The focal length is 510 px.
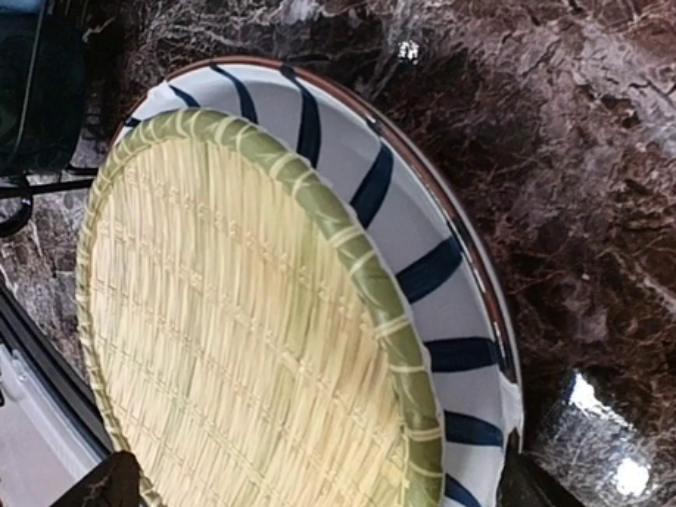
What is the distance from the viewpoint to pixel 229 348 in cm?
16.0

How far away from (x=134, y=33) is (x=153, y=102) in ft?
0.30

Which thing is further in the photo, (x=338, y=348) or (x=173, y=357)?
(x=173, y=357)

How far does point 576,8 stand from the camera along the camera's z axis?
4.30 inches

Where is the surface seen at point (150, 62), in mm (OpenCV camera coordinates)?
(-89, -90, 217)

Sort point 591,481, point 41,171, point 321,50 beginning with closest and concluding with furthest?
point 591,481 → point 321,50 → point 41,171

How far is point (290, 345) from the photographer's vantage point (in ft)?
0.45

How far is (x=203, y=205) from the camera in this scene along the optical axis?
0.484 ft

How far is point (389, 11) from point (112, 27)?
175 mm

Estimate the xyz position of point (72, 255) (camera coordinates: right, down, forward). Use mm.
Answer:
(-171, 3, 296)

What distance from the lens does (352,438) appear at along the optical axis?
4.95 inches

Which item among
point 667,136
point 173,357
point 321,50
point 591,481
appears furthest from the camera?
point 173,357

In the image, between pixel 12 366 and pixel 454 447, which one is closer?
pixel 454 447

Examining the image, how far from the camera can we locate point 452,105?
13.5cm

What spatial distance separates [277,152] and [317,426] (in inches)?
2.99

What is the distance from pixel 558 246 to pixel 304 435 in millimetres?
89

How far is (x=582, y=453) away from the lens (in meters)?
0.12

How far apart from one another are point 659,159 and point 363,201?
7.6 cm

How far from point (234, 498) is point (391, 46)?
0.539 ft

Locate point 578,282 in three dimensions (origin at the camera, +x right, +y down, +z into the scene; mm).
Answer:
(63, 8, 122)

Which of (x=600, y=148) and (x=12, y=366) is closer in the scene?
(x=600, y=148)

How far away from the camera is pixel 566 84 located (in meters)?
0.12

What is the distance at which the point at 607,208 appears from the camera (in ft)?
0.38
